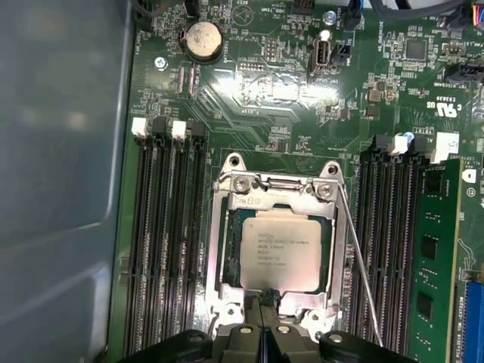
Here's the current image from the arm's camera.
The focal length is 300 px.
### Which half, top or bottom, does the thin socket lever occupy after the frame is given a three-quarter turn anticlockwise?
bottom

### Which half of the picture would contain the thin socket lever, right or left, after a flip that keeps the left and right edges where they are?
right

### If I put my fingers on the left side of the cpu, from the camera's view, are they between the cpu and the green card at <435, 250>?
no

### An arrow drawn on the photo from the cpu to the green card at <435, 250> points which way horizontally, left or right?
right

